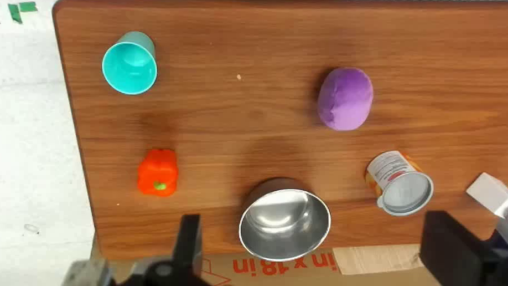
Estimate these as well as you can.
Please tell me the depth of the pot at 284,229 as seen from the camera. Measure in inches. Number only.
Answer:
23.5
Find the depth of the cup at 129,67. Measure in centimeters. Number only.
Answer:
38.6
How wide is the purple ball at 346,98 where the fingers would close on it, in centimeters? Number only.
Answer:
5.7
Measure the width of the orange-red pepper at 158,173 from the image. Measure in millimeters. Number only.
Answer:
46
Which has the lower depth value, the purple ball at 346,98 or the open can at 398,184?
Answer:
purple ball
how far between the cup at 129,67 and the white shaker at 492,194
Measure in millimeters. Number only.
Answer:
506
